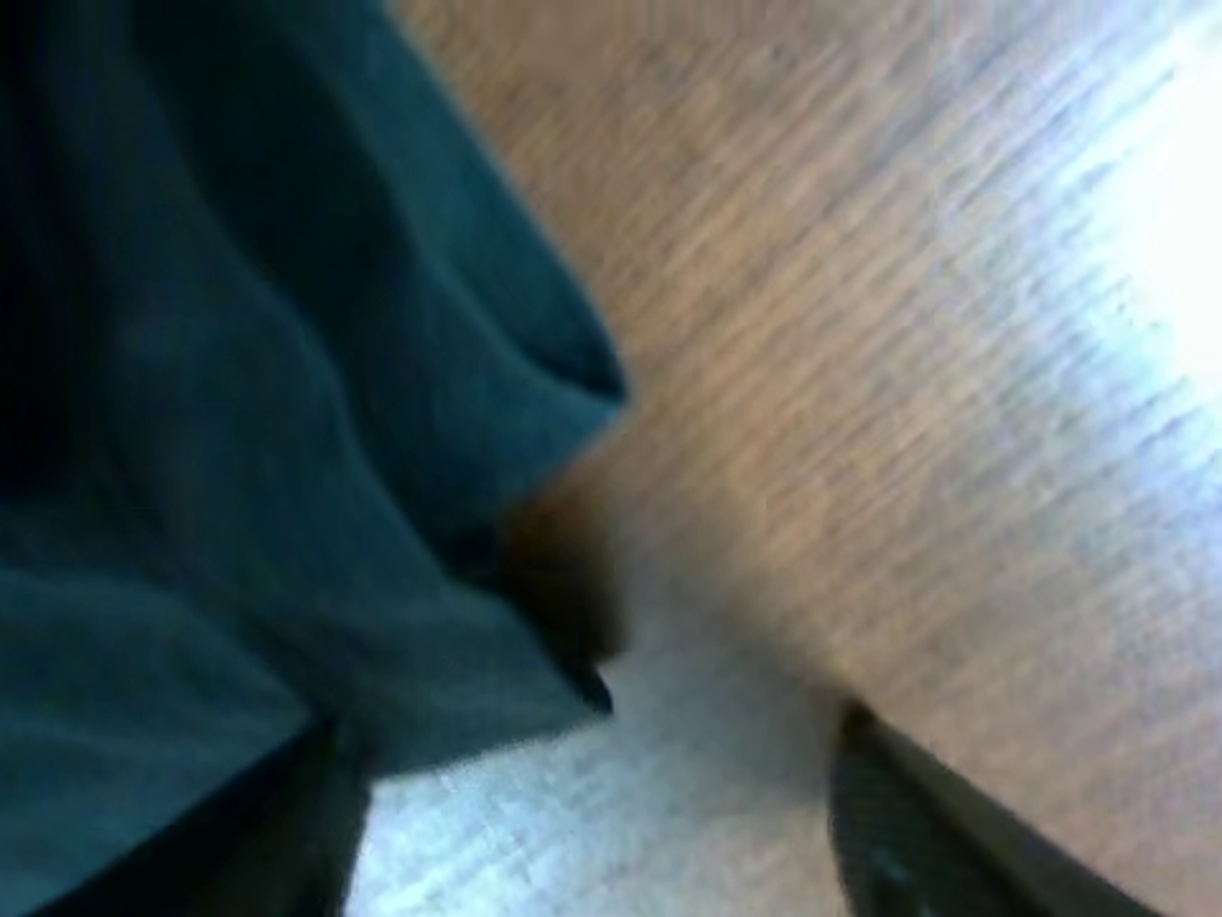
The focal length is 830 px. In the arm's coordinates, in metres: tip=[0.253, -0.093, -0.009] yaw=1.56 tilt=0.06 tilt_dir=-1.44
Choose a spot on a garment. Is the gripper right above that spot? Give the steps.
Garment: at (204, 357)
Where the gripper would land: (595, 743)
Gap right in the image ≈ -0.032 m
Gap up in the image ≈ 0.051 m
Image right, in the arm's axes = (cos(yaw), sin(yaw)) = (cos(1.56), sin(1.56)) = (0.011, 1.000)
Image up, in the arm's axes = (-sin(yaw), cos(yaw)) = (-1.000, 0.011)
Move = gap right * image right + gap up * image up = -0.032 * (0.011, 1.000) + 0.051 * (-1.000, 0.011) = (-0.051, -0.031) m
Target = tip + move = (0.253, -0.093) + (-0.051, -0.031) = (0.202, -0.124) m
Distance to move = sqrt((-0.051)^2 + (-0.031)^2) = 0.060 m
Lined up (within 0.02 m)? 0.060 >= 0.02, so no
